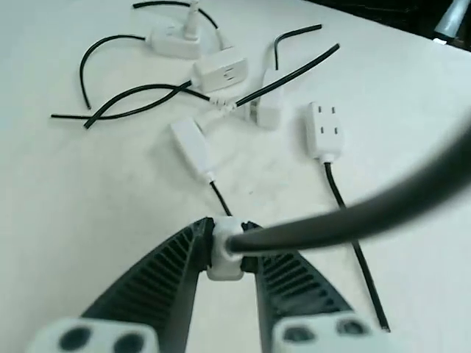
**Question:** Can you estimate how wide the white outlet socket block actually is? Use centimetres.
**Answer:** In reality, the white outlet socket block is 2.9 centimeters wide.

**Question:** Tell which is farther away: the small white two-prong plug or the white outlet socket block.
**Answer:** Between the small white two-prong plug and the white outlet socket block, the one lying at greater depth is the white outlet socket block.

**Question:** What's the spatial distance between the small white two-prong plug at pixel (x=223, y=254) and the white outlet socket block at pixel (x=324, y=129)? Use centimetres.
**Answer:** The vector from the small white two-prong plug to the white outlet socket block has a length of 19.0 centimeters.

